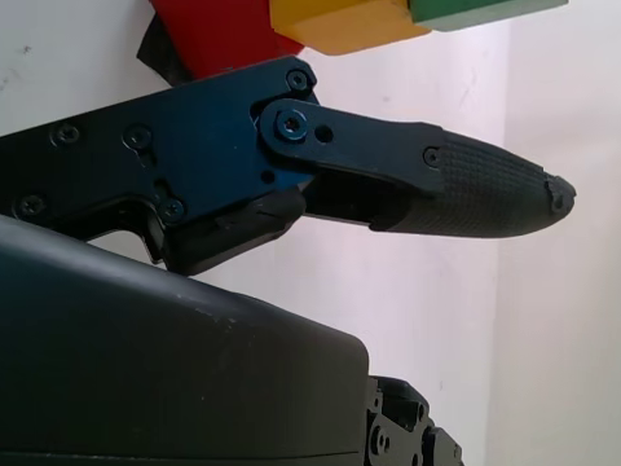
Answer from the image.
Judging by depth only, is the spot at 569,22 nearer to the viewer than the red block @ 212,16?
No.
